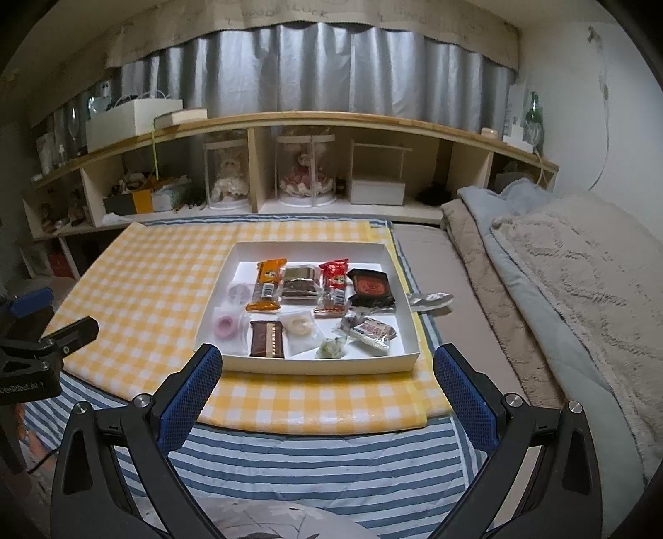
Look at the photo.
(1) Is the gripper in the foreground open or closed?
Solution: Open
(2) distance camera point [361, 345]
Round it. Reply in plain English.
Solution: Close to 15in.
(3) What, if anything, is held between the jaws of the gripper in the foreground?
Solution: The gripper is not holding anything.
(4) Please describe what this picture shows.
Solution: A robotic gripper faces a white tray of assorted packaged items resting on a yellow checkered cloth over blue-striped fabric, with bedding to the right and a wooden shelf and grey curtain behind.
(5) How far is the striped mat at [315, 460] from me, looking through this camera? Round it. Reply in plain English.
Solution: Somewhere near 9in.
